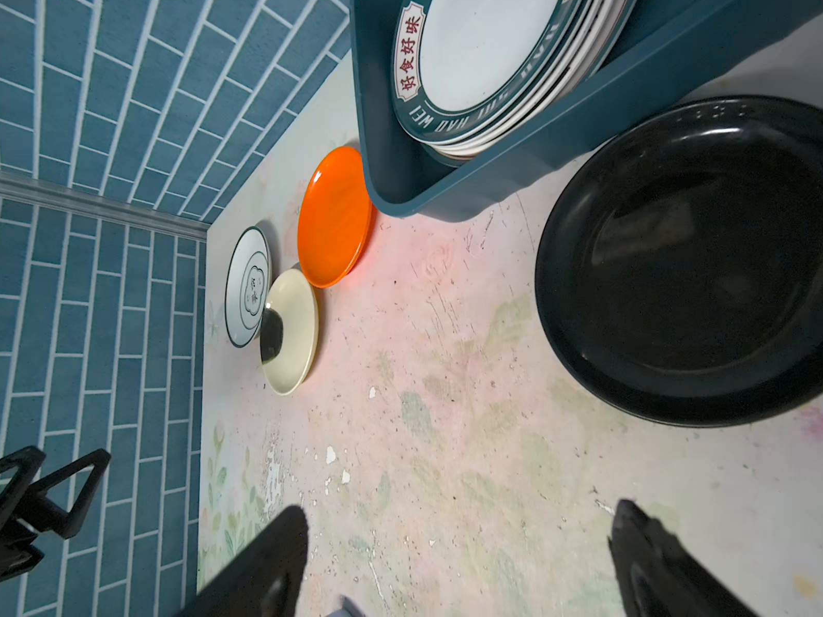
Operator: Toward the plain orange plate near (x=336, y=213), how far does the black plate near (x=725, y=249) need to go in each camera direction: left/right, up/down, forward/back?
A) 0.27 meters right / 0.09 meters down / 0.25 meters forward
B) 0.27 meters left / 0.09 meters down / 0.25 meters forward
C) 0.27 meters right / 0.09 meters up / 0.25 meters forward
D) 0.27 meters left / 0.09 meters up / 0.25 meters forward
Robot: D
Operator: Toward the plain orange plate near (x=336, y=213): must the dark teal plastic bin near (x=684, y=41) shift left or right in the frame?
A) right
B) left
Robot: B
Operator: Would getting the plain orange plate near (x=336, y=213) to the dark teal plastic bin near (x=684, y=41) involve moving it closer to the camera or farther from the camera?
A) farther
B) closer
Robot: B
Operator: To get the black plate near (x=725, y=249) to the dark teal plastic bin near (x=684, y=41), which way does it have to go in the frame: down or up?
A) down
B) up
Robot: B
